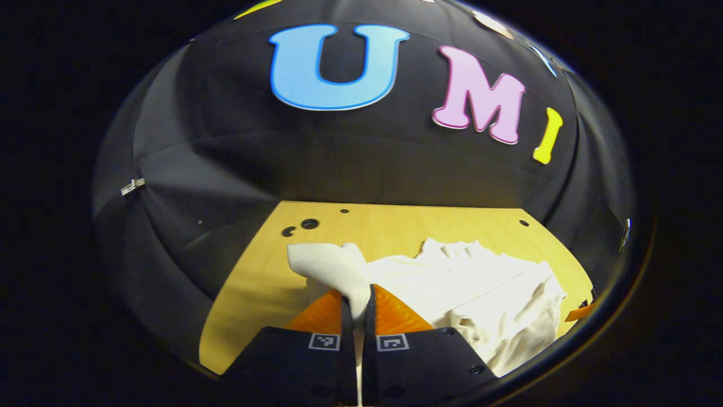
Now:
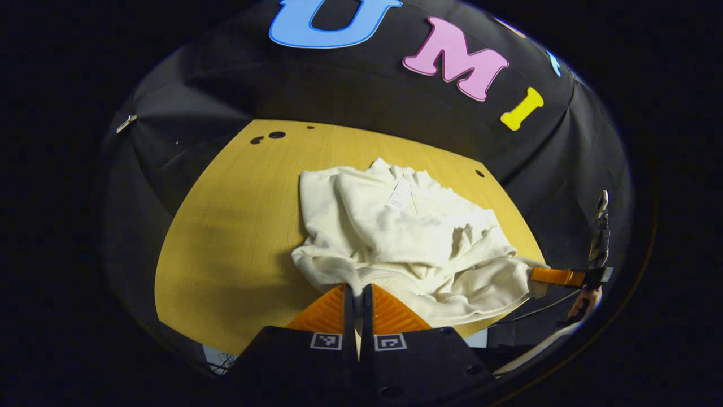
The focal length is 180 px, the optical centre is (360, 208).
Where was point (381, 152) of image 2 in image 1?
[427, 230]
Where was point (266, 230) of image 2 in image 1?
hidden
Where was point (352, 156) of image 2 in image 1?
[398, 241]
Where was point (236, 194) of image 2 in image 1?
[275, 302]
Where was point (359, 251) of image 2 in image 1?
hidden
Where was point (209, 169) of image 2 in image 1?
[238, 263]
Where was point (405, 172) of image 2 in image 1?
[457, 248]
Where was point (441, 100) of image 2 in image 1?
[477, 154]
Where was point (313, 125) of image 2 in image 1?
[346, 207]
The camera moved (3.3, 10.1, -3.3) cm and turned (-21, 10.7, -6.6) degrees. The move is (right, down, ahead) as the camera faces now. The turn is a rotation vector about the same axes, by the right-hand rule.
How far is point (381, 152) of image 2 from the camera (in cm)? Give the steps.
In image 1: (427, 230)
Lens distortion: too large to triangulate
Estimated depth ≈ 54.2 cm
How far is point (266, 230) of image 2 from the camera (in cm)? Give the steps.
In image 1: hidden, so can't triangulate
Estimated depth ≈ 27.3 cm
